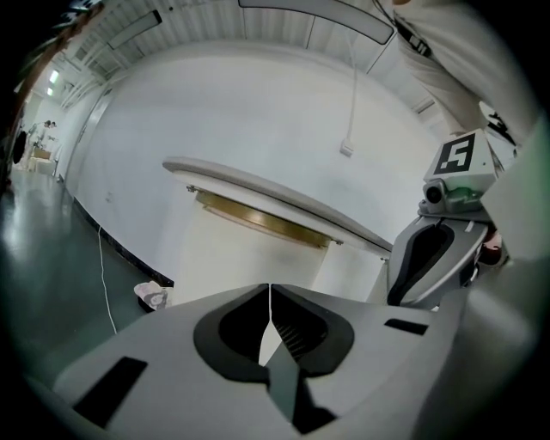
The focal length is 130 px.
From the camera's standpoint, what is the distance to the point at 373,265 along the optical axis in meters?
0.797

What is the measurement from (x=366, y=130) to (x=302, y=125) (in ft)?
1.797

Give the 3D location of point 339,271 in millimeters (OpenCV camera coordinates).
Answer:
(438, 342, 783)

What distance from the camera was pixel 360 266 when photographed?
791 mm

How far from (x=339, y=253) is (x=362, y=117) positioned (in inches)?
43.26

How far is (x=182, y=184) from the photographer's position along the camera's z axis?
717 millimetres

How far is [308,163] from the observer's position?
75.2 cm

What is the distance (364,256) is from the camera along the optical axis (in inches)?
31.09

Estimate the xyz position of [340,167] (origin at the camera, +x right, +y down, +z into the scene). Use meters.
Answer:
(0.440, -0.347, 0.762)

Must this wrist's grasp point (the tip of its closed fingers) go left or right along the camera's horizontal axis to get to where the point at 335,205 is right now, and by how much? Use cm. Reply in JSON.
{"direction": "right", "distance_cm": 37.9}

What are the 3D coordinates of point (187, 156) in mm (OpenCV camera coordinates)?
(-561, -416, 715)

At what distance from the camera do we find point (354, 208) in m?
0.770

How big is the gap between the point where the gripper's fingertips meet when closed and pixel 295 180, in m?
0.710

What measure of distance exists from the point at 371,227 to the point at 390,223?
205 mm

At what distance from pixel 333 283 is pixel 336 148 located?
91.1 cm

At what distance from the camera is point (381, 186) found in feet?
2.562

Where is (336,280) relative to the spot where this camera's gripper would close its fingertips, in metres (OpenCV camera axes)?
(0.418, 0.357, 0.674)

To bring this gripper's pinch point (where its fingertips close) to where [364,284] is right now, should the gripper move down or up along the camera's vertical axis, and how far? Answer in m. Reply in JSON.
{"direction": "down", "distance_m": 0.426}

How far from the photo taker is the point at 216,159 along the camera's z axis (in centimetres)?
72.5

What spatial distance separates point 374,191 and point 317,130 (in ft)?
1.905

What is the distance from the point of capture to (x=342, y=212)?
76.4 centimetres

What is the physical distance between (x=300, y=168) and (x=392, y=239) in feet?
2.900
